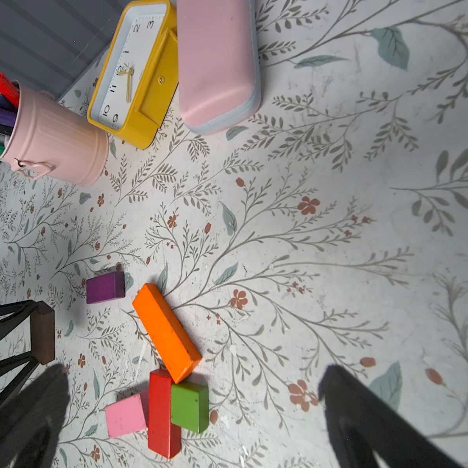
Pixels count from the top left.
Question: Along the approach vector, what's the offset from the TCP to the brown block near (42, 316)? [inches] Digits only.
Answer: 5.7

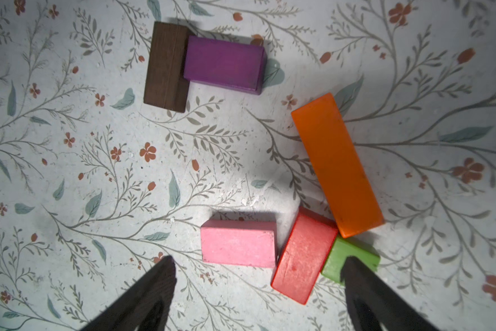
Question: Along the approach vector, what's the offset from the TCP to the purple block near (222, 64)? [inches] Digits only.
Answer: 3.5

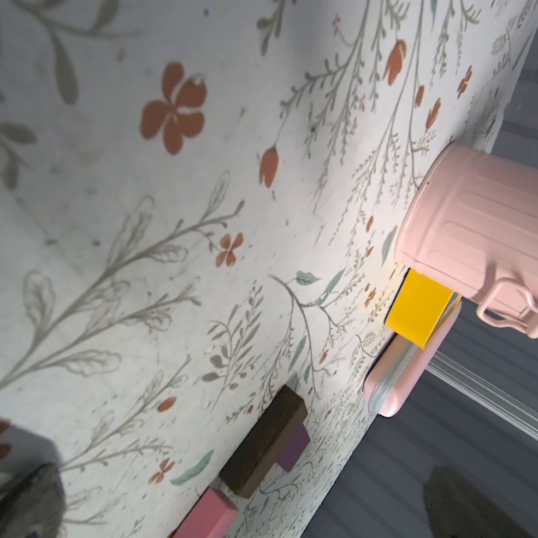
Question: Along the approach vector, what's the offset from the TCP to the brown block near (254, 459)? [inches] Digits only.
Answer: 3.0

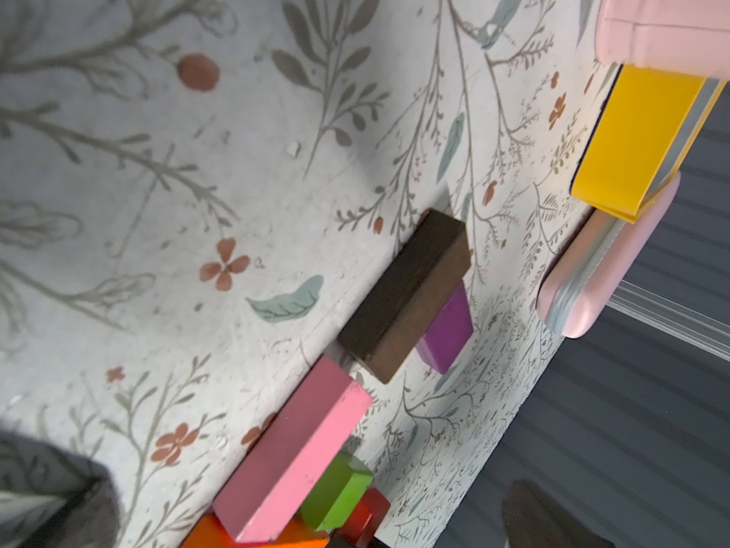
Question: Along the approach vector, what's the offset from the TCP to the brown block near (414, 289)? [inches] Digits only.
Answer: 2.4

